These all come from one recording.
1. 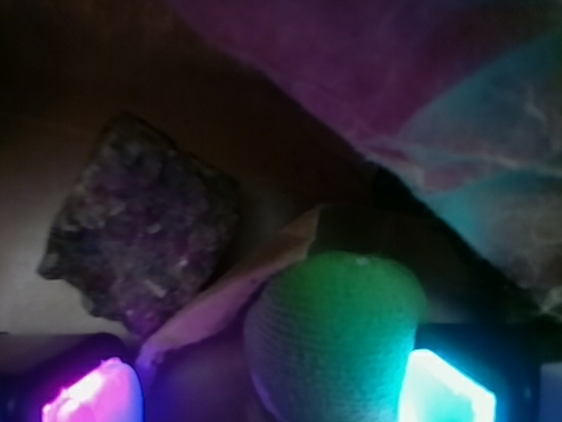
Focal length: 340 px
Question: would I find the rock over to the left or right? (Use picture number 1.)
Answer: Left.

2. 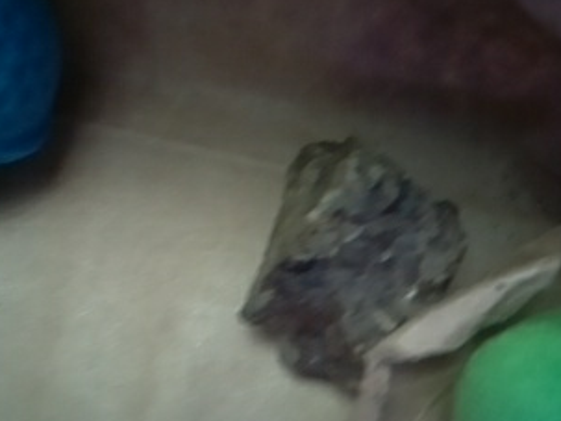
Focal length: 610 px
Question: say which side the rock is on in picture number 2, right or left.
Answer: Right.

